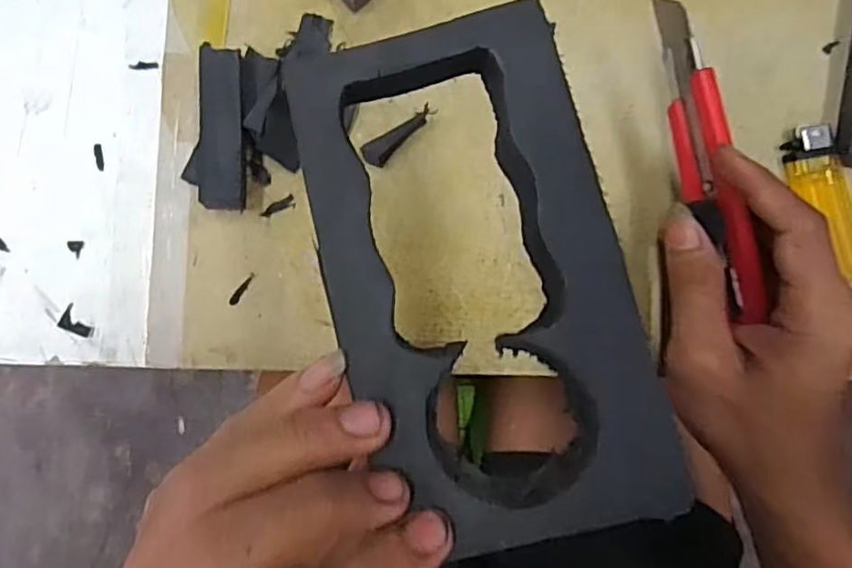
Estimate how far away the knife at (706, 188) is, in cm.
29.6
